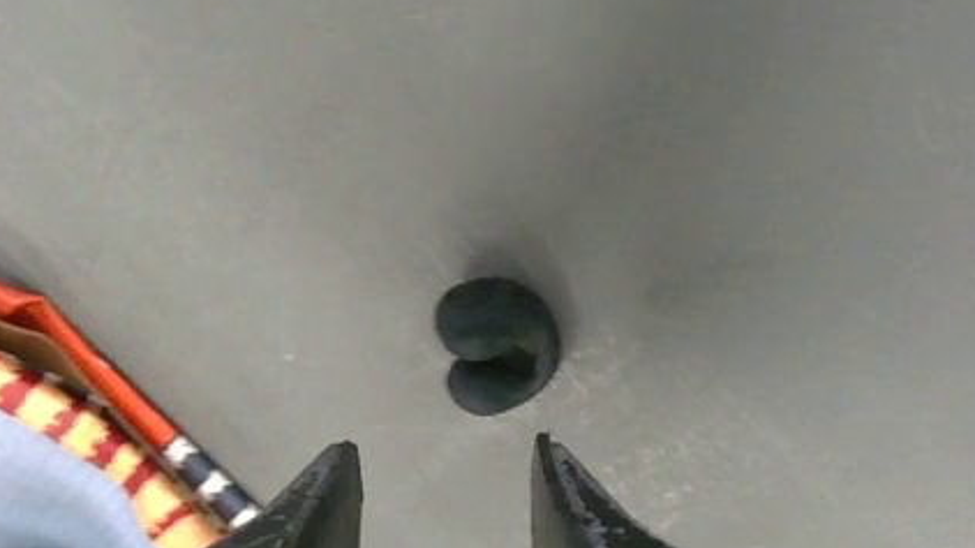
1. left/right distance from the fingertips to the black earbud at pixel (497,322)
0.9cm to the right.
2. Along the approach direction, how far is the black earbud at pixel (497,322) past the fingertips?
2.8cm.
